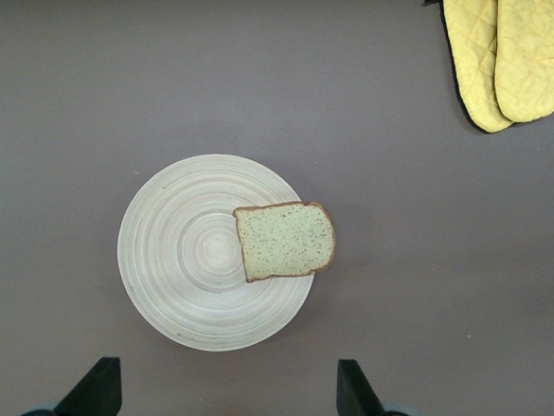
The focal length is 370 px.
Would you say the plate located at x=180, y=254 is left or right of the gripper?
Left

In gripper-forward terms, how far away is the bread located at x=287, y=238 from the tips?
37.2 centimeters

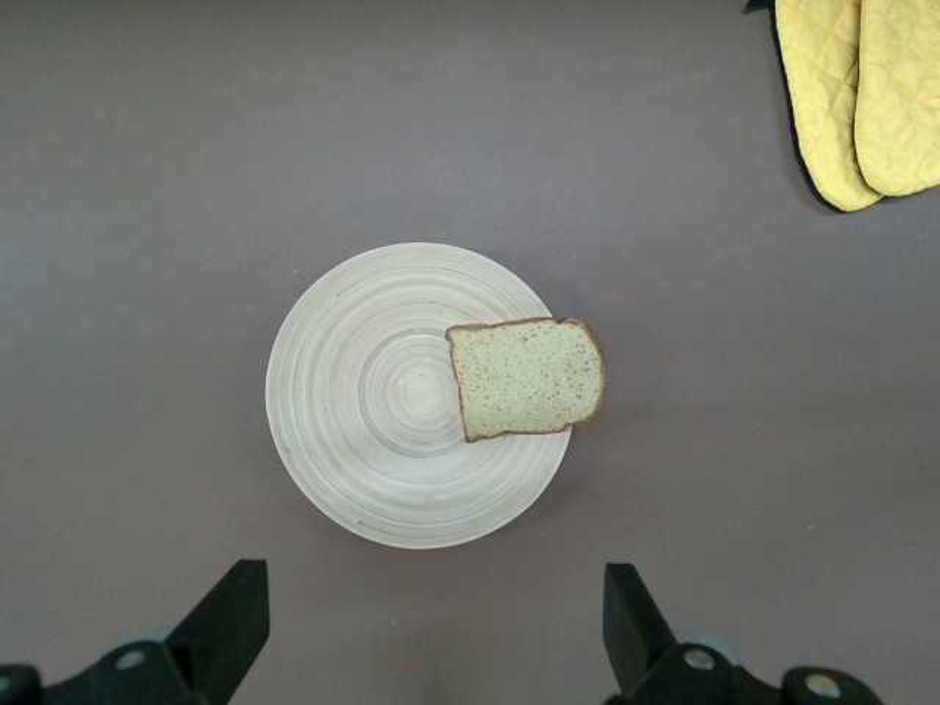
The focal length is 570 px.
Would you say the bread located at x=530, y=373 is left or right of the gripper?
Right

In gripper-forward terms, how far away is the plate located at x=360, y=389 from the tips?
41.1 centimeters

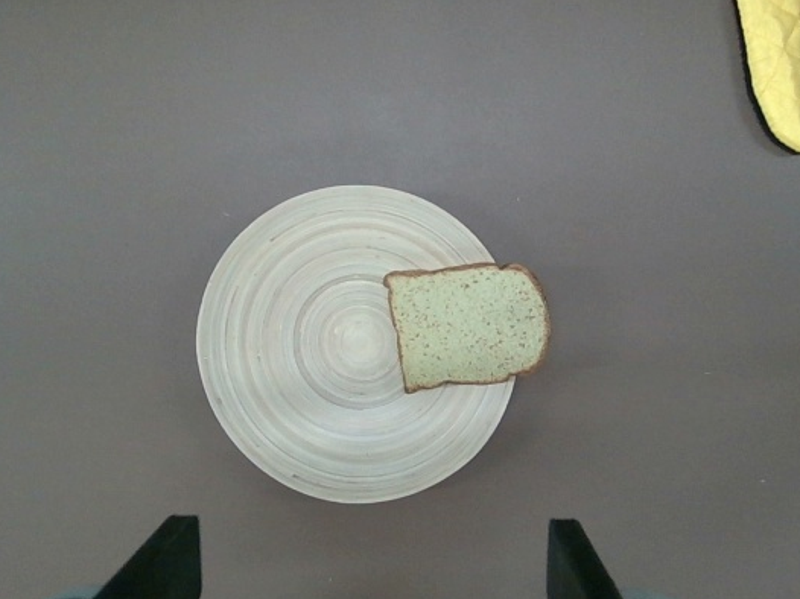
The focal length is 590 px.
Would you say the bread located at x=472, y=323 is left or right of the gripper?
Right

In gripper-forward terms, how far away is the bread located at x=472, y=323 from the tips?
36.8 centimeters

